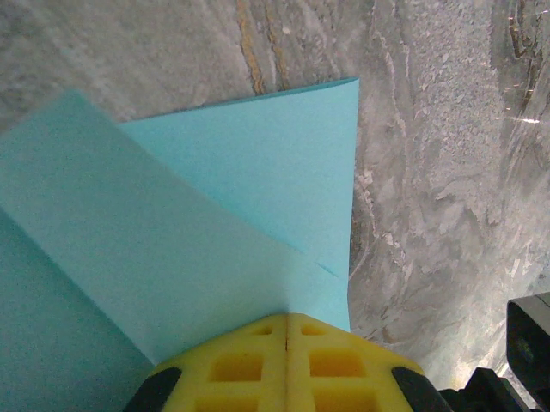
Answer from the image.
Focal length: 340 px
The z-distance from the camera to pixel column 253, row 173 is 0.07 metres.
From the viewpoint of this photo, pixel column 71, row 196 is 0.05 metres away.
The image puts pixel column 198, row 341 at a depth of 0.07 metres.
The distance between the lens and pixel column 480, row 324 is 0.31 metres.
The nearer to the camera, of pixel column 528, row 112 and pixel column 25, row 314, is pixel column 25, row 314.
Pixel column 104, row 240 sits 0.05 metres from the camera.
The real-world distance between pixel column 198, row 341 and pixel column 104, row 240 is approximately 0.03 metres.
